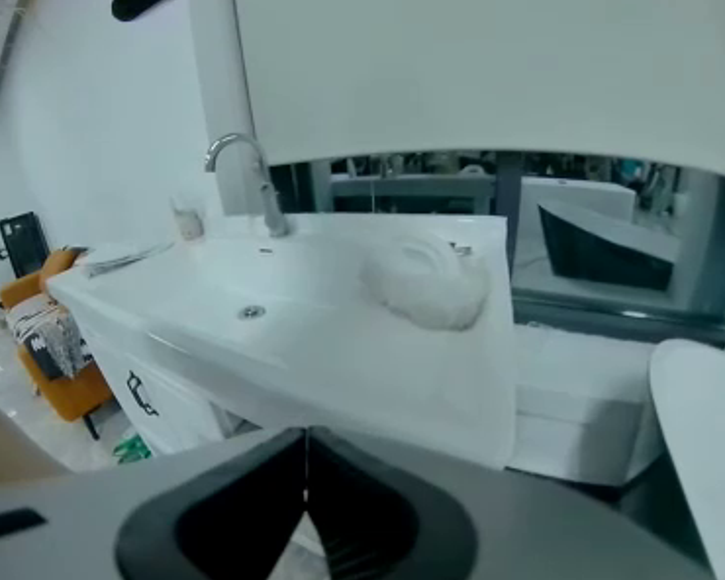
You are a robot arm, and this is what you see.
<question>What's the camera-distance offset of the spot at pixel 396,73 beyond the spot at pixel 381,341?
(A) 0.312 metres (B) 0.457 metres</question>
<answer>(A) 0.312 metres</answer>
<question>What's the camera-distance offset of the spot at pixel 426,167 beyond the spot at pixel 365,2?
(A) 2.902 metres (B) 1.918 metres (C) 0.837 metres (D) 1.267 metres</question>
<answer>(C) 0.837 metres</answer>
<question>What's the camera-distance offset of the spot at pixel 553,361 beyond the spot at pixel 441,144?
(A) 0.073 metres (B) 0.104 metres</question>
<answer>(B) 0.104 metres</answer>
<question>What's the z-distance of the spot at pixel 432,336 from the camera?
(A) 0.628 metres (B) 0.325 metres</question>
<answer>(B) 0.325 metres</answer>
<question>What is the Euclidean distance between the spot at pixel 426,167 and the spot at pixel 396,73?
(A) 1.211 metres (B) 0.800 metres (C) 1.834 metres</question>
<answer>(B) 0.800 metres</answer>
